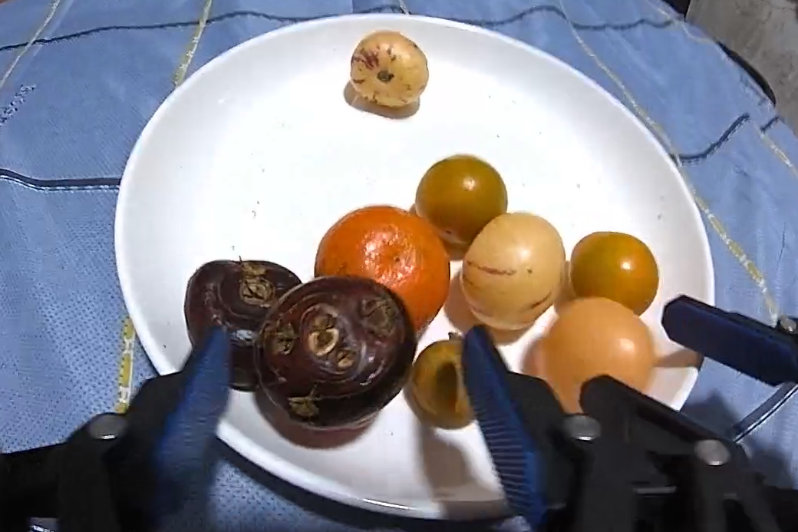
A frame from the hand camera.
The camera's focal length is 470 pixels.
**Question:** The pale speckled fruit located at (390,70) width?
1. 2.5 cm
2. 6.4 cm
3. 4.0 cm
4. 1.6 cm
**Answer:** 3

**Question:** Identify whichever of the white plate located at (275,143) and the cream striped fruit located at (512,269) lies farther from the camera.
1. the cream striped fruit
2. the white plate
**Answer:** 2

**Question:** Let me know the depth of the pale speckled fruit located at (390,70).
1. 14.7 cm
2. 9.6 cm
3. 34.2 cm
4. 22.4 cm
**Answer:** 4

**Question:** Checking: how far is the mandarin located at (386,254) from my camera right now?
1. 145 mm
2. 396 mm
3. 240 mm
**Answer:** 1

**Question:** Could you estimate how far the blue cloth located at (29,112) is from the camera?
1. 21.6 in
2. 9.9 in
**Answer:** 2

